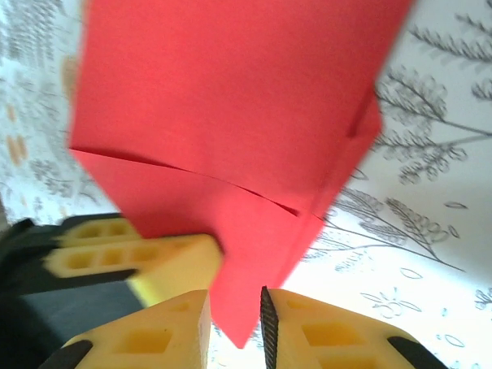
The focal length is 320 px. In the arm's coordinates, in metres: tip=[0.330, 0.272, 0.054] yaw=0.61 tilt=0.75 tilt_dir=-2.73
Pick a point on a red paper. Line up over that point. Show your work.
Red paper: at (225, 120)
Where the gripper would land: (312, 246)
Error right in the image ~ -0.033 m
Error up in the image ~ 0.047 m
Image right, in the arm's axes = (cos(yaw), sin(yaw)) = (cos(0.61), sin(0.61)) = (0.820, 0.573)
Image up, in the arm's axes = (-sin(yaw), cos(yaw)) = (-0.573, 0.820)
Move = error right * image right + error up * image up = -0.033 * (0.820, 0.573) + 0.047 * (-0.573, 0.820) = (-0.054, 0.020) m
Target = tip + move = (0.330, 0.272) + (-0.054, 0.020) = (0.276, 0.292) m
Length of the move = sqrt((-0.054)**2 + 0.020**2) = 0.058 m
Lined up to begin with (within 0.02 m)? 0.058 >= 0.02, so no
